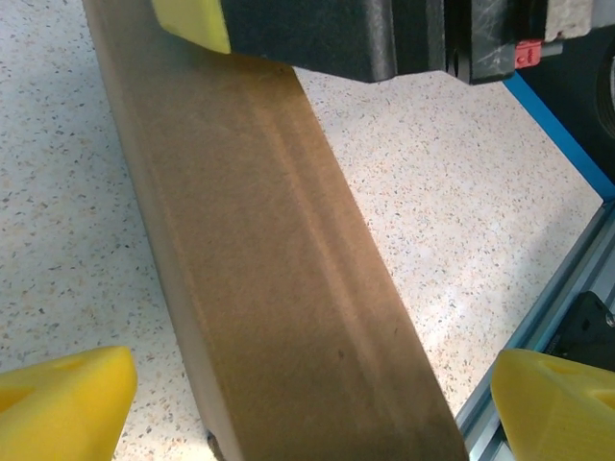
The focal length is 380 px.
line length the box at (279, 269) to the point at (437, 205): 29.1cm
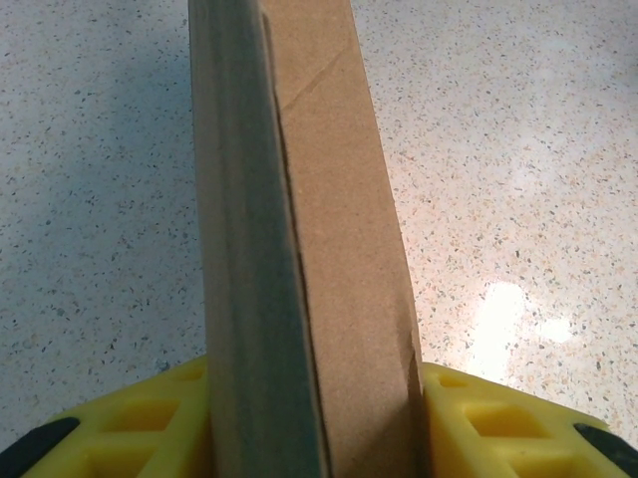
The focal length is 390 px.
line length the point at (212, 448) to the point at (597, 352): 27.3cm
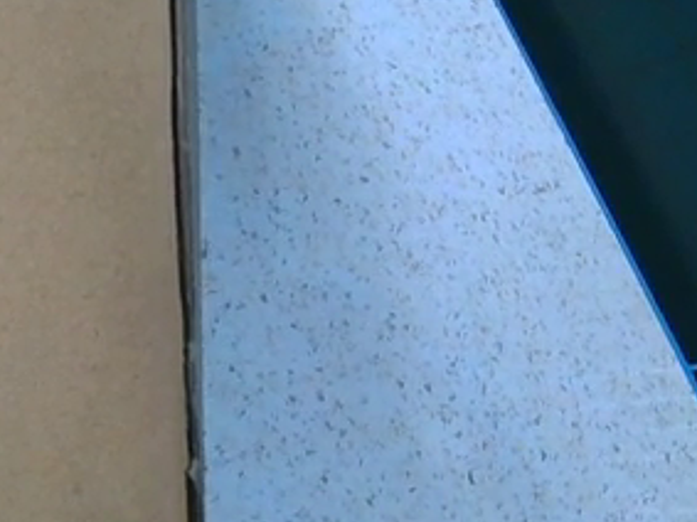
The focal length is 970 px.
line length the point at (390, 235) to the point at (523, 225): 8.4cm
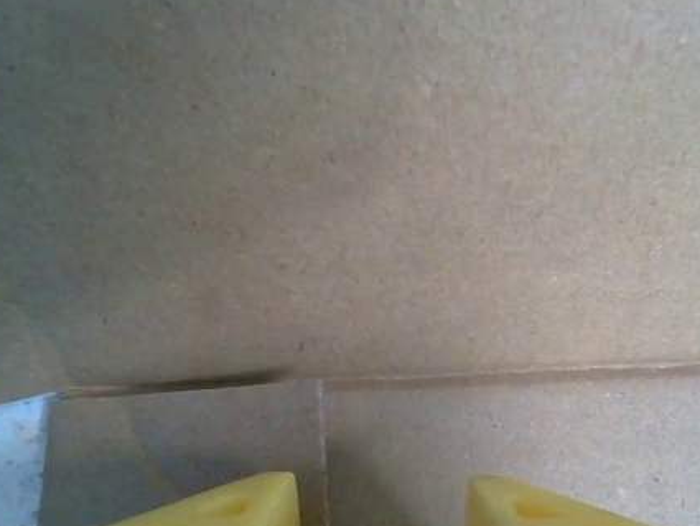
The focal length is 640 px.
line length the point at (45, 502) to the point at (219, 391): 3.2cm
